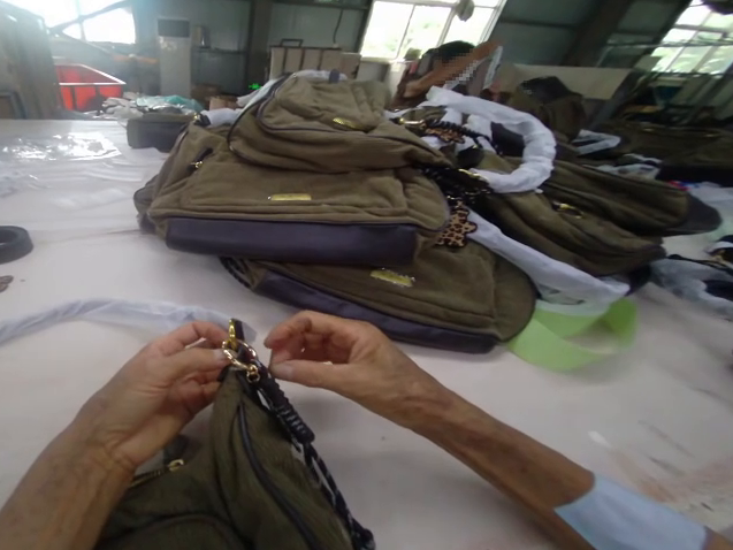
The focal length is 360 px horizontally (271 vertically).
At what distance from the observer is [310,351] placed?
1.012 ft

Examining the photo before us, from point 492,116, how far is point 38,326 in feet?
2.239

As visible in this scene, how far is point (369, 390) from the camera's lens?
0.831 ft

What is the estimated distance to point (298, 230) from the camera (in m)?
0.366

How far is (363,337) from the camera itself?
268 millimetres

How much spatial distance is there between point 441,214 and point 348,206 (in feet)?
0.304

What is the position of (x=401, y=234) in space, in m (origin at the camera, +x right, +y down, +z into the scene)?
(0.031, -0.053, 0.378)

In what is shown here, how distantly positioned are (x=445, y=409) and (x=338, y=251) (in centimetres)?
18.9

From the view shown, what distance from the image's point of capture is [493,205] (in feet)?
1.657

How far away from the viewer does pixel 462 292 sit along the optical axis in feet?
1.450

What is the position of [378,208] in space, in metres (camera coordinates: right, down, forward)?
(0.011, -0.088, 0.379)

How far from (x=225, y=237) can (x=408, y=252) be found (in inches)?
7.19

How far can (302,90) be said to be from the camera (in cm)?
43.4

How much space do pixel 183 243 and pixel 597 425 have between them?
1.430 ft

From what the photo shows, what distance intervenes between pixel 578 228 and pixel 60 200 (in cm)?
79.0

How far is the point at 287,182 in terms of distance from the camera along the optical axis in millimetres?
391

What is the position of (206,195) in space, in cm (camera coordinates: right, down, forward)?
(-17.1, -11.6, 36.5)

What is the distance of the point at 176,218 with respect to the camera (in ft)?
1.121
